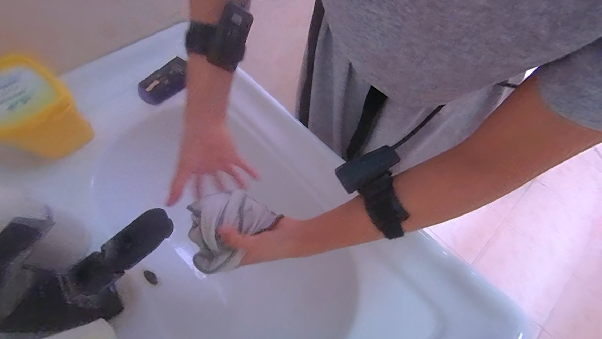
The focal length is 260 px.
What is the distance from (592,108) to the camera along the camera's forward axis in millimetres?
150

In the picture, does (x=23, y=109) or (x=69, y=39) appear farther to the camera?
(x=69, y=39)

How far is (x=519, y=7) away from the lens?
0.134 meters

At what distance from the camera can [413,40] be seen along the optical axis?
191 mm

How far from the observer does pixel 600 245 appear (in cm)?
112.2

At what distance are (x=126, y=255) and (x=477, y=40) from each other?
1.233 ft

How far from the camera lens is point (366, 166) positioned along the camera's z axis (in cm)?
30.5

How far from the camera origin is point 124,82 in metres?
0.538

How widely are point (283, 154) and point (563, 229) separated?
146.8 cm

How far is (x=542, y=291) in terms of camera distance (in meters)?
1.009

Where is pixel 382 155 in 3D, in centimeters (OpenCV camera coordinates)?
(9.4, -1.7, 30.0)

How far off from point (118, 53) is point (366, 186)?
57.9 centimetres

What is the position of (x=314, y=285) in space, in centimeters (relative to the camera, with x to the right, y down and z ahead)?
(2.1, 17.8, 39.8)

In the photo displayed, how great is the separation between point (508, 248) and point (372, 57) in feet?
4.255

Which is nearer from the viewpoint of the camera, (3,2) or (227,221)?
(227,221)

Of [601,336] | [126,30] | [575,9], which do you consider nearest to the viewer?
[575,9]

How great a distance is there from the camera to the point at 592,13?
0.119 meters

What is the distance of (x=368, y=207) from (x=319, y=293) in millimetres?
183

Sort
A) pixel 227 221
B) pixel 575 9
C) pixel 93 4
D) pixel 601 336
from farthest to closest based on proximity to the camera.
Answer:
pixel 601 336 → pixel 93 4 → pixel 227 221 → pixel 575 9

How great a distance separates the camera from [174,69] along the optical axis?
1.798 feet

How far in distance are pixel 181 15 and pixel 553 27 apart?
24.75 inches

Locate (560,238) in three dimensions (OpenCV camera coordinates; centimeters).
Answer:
(116.4, 30.8, 115.8)

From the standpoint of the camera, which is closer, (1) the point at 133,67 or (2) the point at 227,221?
(2) the point at 227,221
